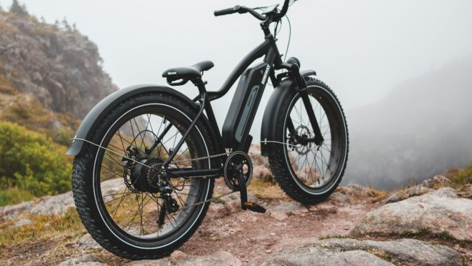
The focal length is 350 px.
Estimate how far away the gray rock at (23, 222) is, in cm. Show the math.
Endpoints: (13, 224), (31, 220)
Physical span ≈ 27.2 cm
Span in the image = √((31 − 13)² + (224 − 220)²) = 18 px
Distance = focal length × physical span ÷ span in the image = 350 × 27.2 ÷ 18 = 528.9 cm
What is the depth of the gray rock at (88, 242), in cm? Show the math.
Endpoints: (77, 241), (102, 247)
Physical span ≈ 25.9 cm
Span in the image = √((102 − 77)² + (247 − 241)²) = 26 px
Distance = focal length × physical span ÷ span in the image = 350 × 25.9 ÷ 26 = 348.7 cm
